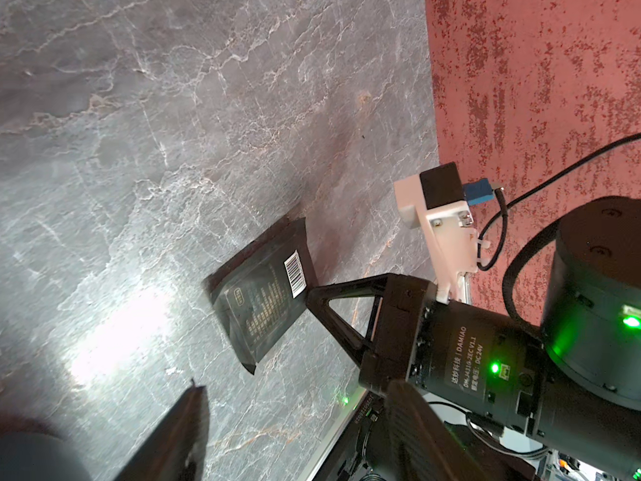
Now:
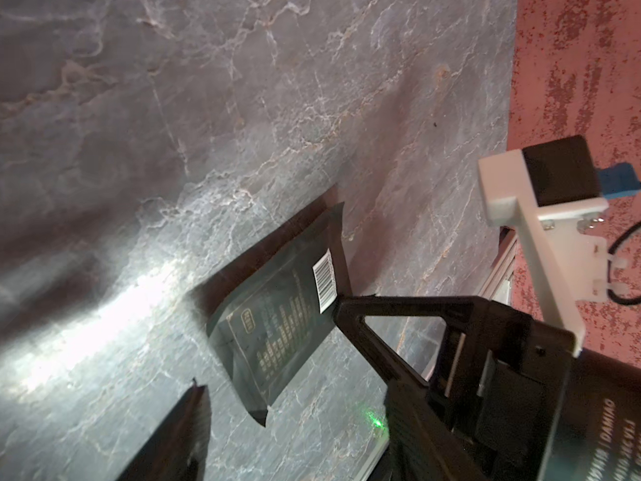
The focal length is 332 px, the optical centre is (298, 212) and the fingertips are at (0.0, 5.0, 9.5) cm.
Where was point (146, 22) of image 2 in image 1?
[139, 70]
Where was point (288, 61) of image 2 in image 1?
[235, 91]
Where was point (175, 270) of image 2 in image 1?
[159, 231]
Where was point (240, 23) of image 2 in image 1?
[199, 69]
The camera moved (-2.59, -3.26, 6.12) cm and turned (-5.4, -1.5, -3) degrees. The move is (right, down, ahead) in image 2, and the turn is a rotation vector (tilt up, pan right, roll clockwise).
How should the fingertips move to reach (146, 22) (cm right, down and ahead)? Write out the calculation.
Match in image 1: (139, 70)
Lens distortion: small
With the camera's turn undone = (139, 70) rotated by (5.4, 1.5, 3) degrees = (151, 25)
Parallax in x = 151 − 146 = 5 px, too small to triangulate
Estimated depth ≈ 10.1 cm
Right of the camera ≈ -4.6 cm
Down from the camera ≈ -5.4 cm
From the fingertips = (right, down, depth) − fingertips = (-4.6, -5.4, 10.1) − (0.0, 5.0, 9.5) = (-4.6, -10.4, 0.6) cm
Between the fingers? no
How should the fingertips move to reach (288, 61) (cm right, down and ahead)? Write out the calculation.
Match in image 1: (235, 91)
Lens distortion: small
With the camera's turn undone = (235, 91) rotated by (5.4, 1.5, 3) degrees = (249, 52)
Parallax in x = 249 − 288 = -39 px
Pixels from centre = 249 − 298 = -49 px
Depth = (focal length × move right − pixels from centre × move ahead) ÷ parallax = (332 × (-2.59) − (-49) × 6.12) ÷ (-39) = (-859.88 − (-299.88)) ÷ (-39) = -560 ÷ (-39) = 14.4 cm
Right of the camera ≈ -0.5 cm
Down from the camera ≈ -6.2 cm
From the fingertips = (right, down, depth) − fingertips = (-0.5, -6.2, 14.4) − (0.0, 5.0, 9.5) = (-0.5, -11.2, 4.9) cm
Between the fingers? no
